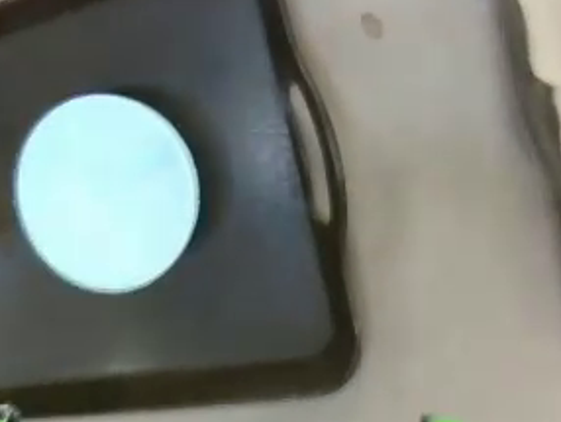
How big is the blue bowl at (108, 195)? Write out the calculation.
Physical size ≈ 11.7 cm
Edges: (106, 95), (106, 293)
Size in the image = 293 − 95 = 198 px
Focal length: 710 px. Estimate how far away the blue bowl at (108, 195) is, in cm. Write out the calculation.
Distance = focal length × physical size / size in the image = 710 × 11.7 / 198 = 42.0 cm
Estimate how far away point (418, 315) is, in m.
0.425
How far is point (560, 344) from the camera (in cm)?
39.9
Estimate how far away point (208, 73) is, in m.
0.429
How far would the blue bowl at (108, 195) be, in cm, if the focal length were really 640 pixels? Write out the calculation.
Distance = focal length × physical size / size in the image = 640 × 11.7 / 198 = 37.8 cm
